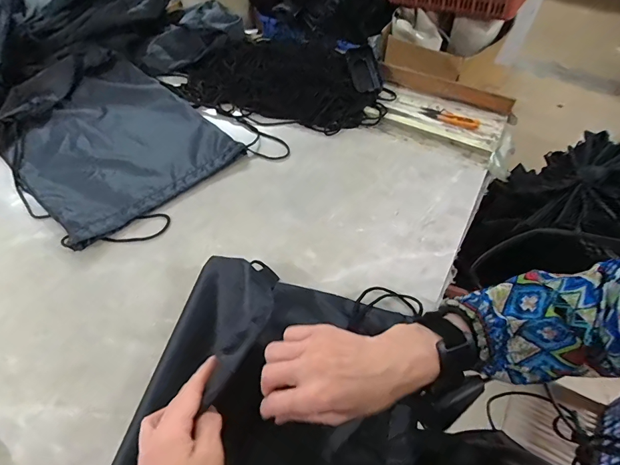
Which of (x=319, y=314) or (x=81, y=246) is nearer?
(x=319, y=314)

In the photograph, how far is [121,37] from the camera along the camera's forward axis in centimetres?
71.9

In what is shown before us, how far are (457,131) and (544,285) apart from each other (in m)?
0.347

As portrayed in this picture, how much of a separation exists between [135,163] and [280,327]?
1.183 ft

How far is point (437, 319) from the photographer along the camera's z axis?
1.134ft

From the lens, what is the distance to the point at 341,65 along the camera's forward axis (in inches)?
26.26

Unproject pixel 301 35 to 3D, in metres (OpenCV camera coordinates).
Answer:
(-0.033, -0.787, 1.495)

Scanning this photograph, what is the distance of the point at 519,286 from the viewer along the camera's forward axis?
0.346 metres

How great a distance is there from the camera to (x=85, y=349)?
1.344 ft

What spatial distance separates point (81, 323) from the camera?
427 mm

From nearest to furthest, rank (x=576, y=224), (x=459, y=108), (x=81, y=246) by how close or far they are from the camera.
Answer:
(x=81, y=246) → (x=459, y=108) → (x=576, y=224)

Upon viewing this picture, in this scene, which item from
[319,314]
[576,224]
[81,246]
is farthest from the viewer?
[576,224]

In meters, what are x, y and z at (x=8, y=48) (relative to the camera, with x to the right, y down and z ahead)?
(-0.533, -0.325, 0.662)

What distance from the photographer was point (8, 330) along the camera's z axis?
0.419m

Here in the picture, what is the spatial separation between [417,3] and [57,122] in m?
1.272

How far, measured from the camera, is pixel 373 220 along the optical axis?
0.519 m

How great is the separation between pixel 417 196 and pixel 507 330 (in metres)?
0.264

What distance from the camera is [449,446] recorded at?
1.543 ft

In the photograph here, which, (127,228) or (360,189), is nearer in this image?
(127,228)

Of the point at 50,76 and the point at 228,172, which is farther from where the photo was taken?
the point at 50,76

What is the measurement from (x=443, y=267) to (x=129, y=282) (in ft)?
1.292

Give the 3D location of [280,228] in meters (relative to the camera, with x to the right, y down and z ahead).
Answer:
(-0.040, -0.006, 0.506)

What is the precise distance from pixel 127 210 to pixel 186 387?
292mm
